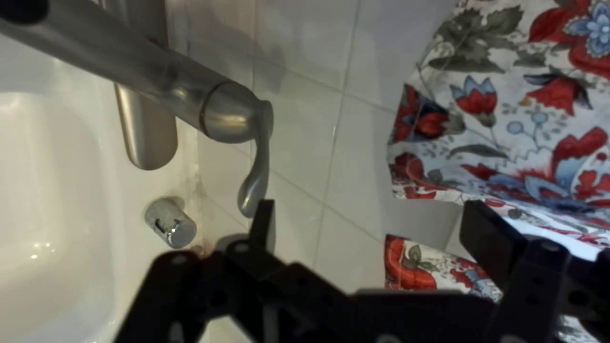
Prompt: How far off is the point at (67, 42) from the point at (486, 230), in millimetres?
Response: About 202 mm.

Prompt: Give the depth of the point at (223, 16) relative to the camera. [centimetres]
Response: It's about 35.4 cm away.

